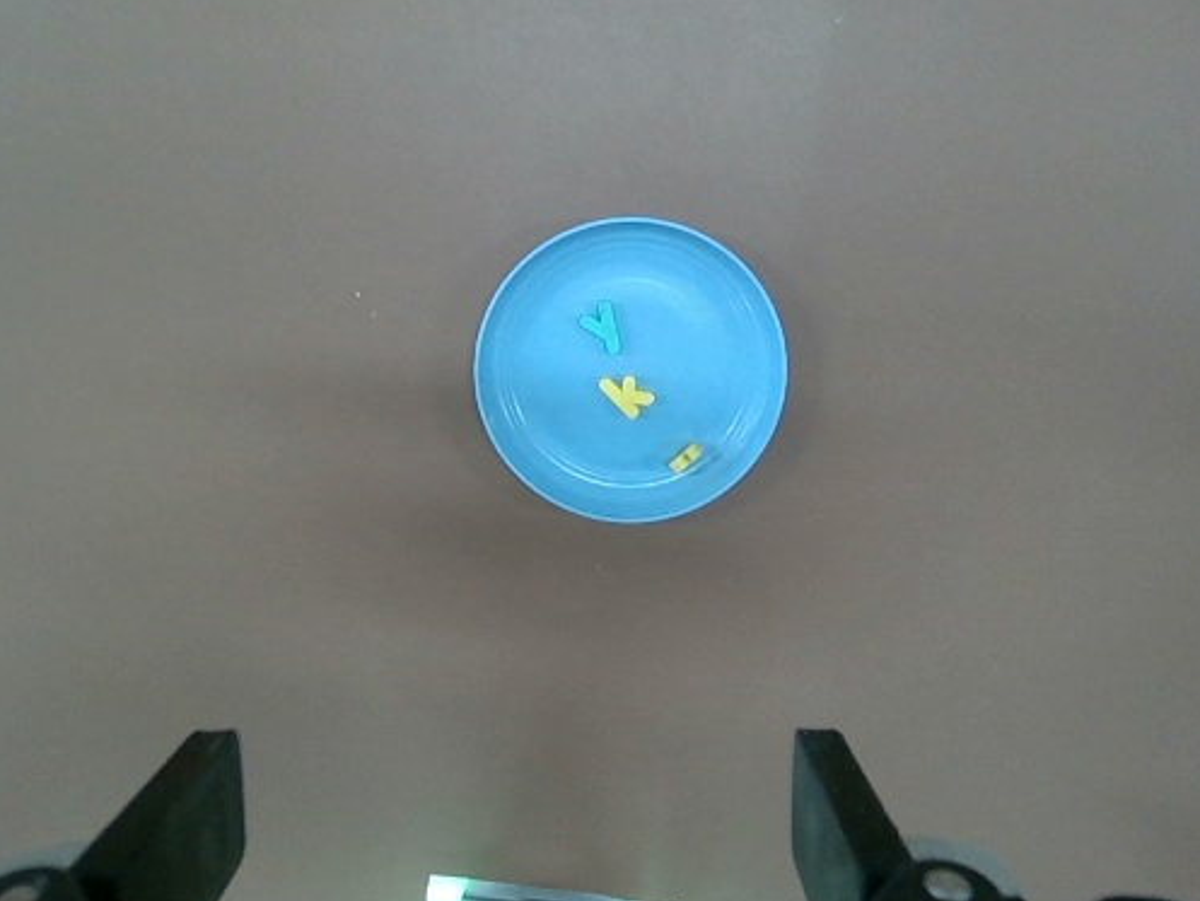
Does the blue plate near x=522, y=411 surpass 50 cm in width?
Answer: Nope
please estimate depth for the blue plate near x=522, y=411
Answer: 61.4 cm from the camera.
